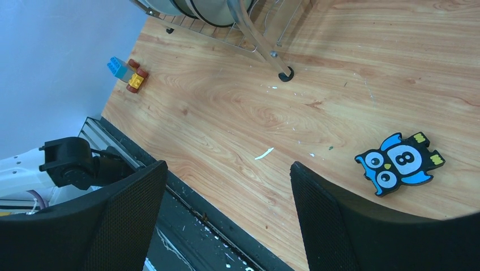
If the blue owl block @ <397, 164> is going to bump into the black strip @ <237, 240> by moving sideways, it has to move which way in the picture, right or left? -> left
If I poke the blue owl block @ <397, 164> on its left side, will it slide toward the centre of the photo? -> no
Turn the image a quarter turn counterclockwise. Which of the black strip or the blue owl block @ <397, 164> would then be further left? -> the blue owl block
